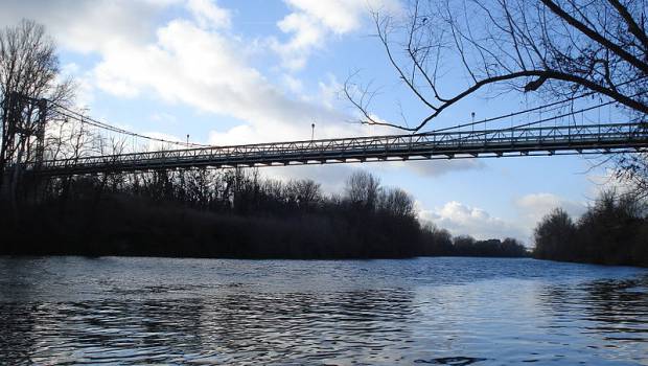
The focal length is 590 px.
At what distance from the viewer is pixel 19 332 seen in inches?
422

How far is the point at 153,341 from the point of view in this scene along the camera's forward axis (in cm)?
1022

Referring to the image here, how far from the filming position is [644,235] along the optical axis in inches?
1720

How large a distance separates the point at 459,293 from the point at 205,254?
38.3 meters

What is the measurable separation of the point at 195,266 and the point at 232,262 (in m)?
7.90

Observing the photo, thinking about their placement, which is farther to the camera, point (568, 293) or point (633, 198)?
point (568, 293)

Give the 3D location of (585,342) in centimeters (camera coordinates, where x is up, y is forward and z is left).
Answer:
(-297, 1102, -488)

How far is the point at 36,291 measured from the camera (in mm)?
18672

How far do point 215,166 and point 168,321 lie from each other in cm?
5272

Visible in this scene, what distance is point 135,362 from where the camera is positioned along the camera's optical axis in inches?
328

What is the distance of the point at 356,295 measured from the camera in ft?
72.7

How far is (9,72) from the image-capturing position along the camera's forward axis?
127 ft

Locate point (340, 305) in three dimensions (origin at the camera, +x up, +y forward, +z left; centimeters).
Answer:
(-369, 1777, -49)

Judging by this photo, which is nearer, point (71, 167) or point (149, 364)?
point (149, 364)

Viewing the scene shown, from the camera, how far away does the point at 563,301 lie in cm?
2127

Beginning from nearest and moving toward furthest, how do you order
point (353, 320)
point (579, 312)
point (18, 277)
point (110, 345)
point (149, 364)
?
1. point (149, 364)
2. point (110, 345)
3. point (353, 320)
4. point (579, 312)
5. point (18, 277)

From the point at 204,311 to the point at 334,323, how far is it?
3910mm

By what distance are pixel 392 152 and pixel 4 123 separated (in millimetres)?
29282

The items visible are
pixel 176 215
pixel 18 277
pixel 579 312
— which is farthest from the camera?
pixel 176 215

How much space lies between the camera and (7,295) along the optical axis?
17156 mm

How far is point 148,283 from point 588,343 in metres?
18.1

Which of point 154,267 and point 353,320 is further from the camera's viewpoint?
point 154,267

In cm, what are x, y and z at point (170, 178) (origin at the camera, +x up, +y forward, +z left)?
(62, 7744, 2005)
